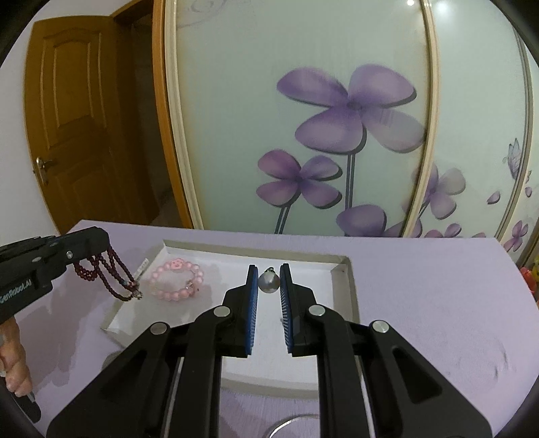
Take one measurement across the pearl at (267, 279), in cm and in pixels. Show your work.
True size ≈ 1.4 cm
Opposite edges: (262, 272), (276, 291)
Size in pixels = sqrt((276 - 262)^2 + (291 - 272)^2) = 24 px
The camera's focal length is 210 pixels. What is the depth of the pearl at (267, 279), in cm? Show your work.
Depth = focal length * true size / size in pixels = 210 * 1.4 / 24 = 12.2 cm
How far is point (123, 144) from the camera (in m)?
1.324
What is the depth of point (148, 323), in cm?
21.0
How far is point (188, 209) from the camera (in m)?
0.747
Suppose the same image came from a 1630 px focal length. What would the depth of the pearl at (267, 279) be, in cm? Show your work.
Depth = focal length * true size / size in pixels = 1630 * 1.4 / 24 = 95.1 cm
